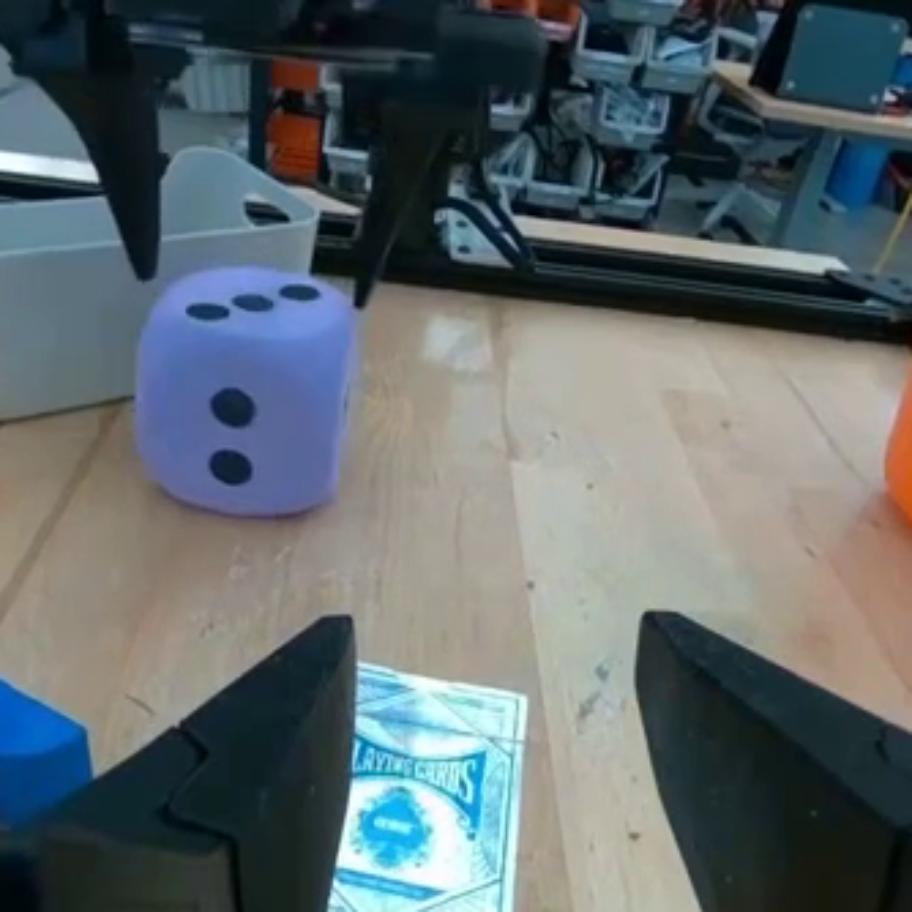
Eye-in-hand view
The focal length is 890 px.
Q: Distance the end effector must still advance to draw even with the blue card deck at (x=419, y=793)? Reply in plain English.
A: The blue card deck at (x=419, y=793) lies ahead of the gripper tips, along the gripper axis, by 0.103 m.
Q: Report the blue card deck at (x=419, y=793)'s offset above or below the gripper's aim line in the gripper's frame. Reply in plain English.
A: The up/down offset of the blue card deck at (x=419, y=793) from the tool axis, in the end effector's frame, is 0.106 m down.
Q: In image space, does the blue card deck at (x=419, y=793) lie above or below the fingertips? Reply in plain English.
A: The blue card deck at (x=419, y=793) appears below the fingertips in the image.
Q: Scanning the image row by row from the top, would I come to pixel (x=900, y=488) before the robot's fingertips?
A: Yes.
